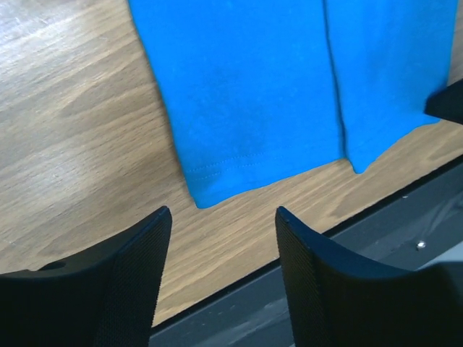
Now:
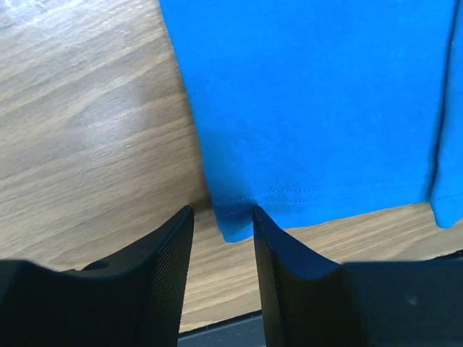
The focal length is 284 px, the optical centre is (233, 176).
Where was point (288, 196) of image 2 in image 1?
[241, 161]
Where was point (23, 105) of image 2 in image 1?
[24, 99]
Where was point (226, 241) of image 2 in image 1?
[198, 208]
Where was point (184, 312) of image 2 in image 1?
[167, 295]
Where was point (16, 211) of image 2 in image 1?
[10, 201]
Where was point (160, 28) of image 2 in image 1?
[133, 35]
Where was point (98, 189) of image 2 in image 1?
[85, 172]
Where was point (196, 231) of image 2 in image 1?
[171, 204]
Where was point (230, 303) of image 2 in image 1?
[208, 278]
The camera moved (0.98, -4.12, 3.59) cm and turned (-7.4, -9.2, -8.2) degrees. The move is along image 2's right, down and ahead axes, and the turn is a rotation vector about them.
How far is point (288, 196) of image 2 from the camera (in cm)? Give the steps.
Same point in image 1: (241, 161)
Lens distortion: small
Without the rotation = (241, 161) rotated by (7.4, 9.2, 8.2) degrees = (292, 128)
Shift in y = 128 - 196 = -68 px
Pixels from centre = 128 - 176 = -48 px
Depth = (focal length * move down - pixels from centre * move ahead) / shift = (284 * (-4.12) - (-48) * 3.59) / (-68) = (-1170.08 - (-172.32)) / (-68) = -997.76 / (-68) = 14.7 cm
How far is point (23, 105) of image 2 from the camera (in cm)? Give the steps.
Same point in image 1: (24, 99)
Lens distortion: small
Without the rotation = (24, 99) rotated by (7.4, 9.2, 8.2) degrees = (94, 42)
Shift in x = 94 - 23 = 71 px
Pixels from centre = 94 - 233 = -139 px
Depth = (focal length * move right - pixels from centre * move ahead) / shift = (284 * 0.98 - (-139) * 3.59) / 71 = (278.32 - (-499.01)) / 71 = 777.33 / 71 = 10.9 cm
